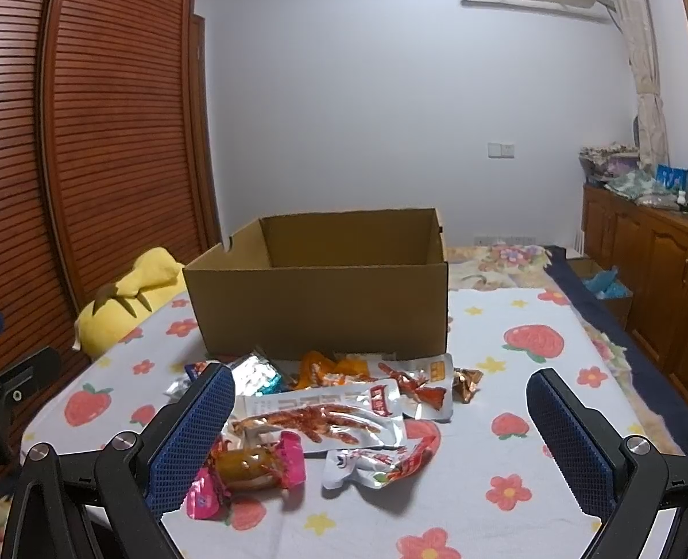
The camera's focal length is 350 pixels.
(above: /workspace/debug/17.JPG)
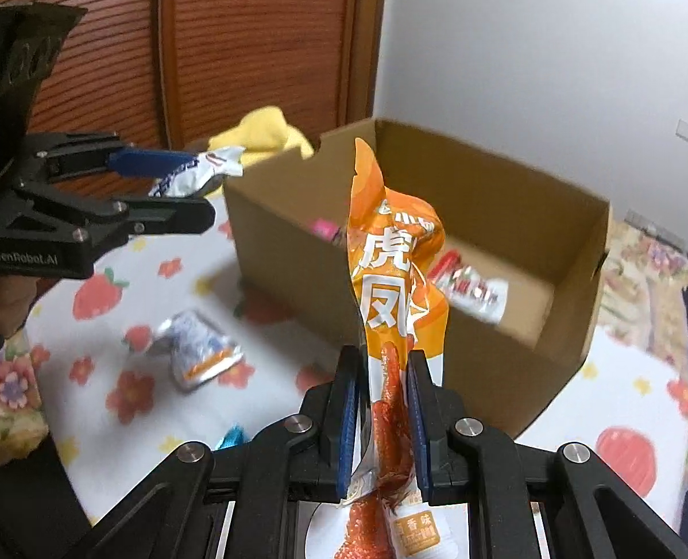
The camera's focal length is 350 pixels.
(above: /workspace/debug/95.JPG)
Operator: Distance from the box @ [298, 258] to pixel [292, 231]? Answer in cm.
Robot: 2.4 cm
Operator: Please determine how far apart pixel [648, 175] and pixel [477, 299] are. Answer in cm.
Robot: 185.0 cm
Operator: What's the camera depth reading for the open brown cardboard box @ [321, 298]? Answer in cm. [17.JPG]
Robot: 36.5 cm
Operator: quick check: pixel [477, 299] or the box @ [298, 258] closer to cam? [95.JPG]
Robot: The box @ [298, 258]
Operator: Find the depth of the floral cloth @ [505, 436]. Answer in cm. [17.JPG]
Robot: 26.5 cm
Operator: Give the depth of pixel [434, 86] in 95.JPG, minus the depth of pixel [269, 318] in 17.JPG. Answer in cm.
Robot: 149.5 cm
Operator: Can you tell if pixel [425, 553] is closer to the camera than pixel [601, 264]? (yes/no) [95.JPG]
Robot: Yes
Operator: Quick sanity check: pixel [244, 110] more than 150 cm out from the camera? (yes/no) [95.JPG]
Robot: No
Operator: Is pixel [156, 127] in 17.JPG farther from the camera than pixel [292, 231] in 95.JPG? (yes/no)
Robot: Yes
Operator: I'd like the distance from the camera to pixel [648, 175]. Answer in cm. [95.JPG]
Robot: 129.8 cm
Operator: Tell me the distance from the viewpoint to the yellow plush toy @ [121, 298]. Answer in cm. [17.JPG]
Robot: 71.7 cm
